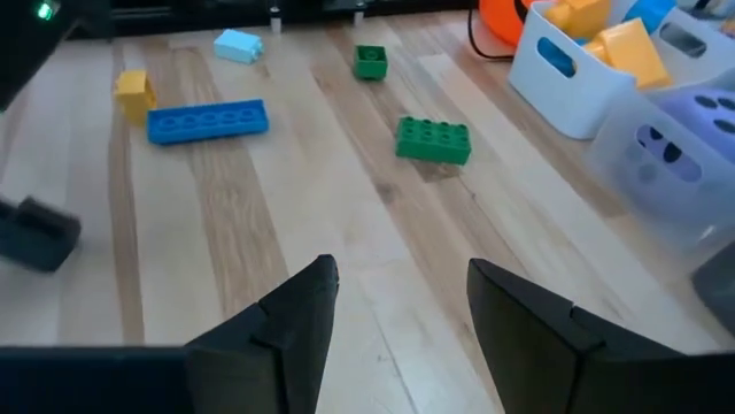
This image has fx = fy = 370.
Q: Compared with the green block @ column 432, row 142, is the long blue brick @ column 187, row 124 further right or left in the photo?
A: Left.
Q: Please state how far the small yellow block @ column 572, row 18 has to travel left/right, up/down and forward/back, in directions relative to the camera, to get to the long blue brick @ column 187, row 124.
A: 36.2 centimeters to the left, then 12.6 centimeters down, then 7.2 centimeters back.
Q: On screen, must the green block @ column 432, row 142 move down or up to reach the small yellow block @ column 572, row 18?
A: Up.
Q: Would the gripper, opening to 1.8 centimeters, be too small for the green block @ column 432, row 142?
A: Yes.
